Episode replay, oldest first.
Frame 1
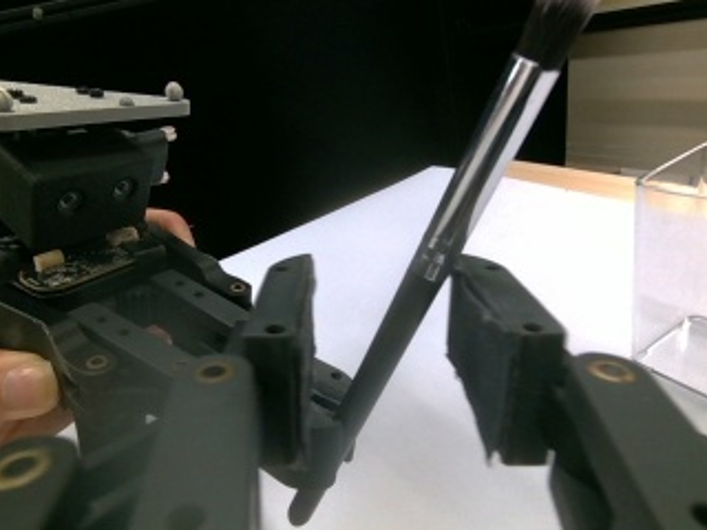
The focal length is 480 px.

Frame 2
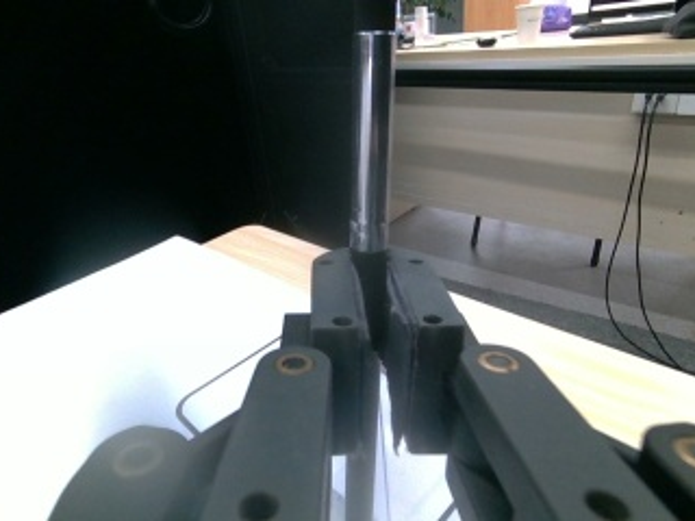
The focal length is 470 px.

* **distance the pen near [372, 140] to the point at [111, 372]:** 0.31 m
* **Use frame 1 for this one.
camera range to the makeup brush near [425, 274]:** 0.09 m
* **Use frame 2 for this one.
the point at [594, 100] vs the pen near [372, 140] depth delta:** 1.05 m
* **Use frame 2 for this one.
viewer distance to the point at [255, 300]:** 0.39 m
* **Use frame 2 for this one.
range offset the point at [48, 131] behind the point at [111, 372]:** 0.71 m
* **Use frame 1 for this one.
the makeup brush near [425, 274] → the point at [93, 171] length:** 0.11 m
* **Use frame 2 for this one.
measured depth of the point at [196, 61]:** 1.31 m
